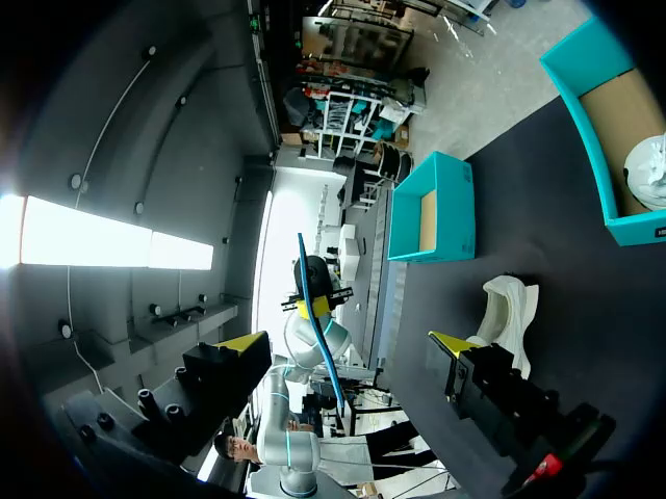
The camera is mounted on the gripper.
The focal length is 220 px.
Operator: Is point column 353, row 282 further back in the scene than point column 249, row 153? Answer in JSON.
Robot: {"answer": false}
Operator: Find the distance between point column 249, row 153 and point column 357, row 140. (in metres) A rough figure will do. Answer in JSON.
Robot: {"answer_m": 2.6}
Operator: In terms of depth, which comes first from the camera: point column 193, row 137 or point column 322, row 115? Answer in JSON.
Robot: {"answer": "point column 193, row 137"}
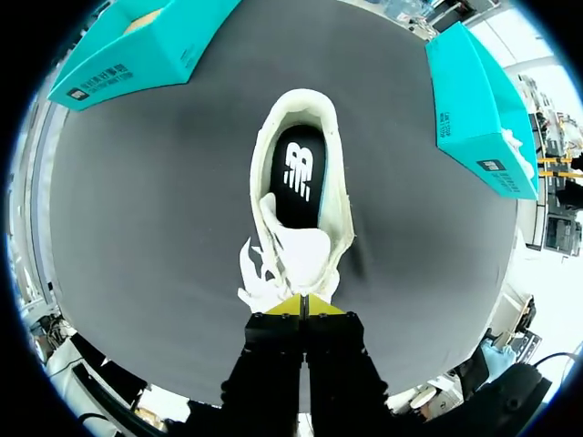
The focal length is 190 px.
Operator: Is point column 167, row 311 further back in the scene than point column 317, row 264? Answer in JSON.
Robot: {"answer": true}
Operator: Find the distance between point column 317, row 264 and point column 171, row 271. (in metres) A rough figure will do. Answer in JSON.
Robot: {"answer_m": 0.2}
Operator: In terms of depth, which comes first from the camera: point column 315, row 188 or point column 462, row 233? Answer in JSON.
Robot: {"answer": "point column 315, row 188"}
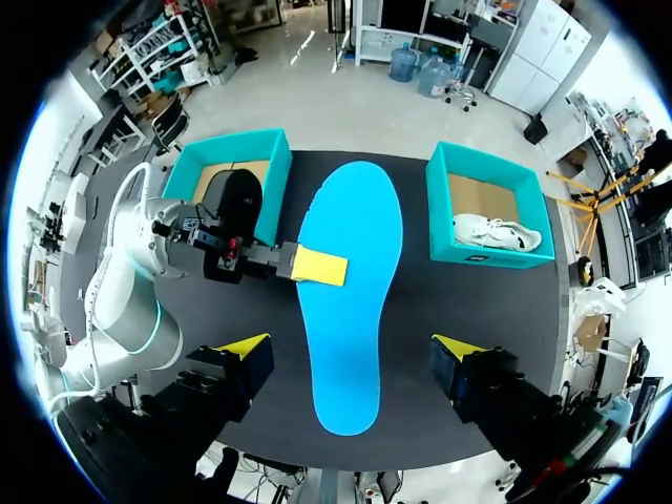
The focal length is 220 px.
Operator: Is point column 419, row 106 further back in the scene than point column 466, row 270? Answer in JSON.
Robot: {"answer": true}
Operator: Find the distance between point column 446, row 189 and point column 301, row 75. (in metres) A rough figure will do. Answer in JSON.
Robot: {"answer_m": 2.5}
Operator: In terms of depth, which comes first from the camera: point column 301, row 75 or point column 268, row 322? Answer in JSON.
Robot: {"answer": "point column 268, row 322"}
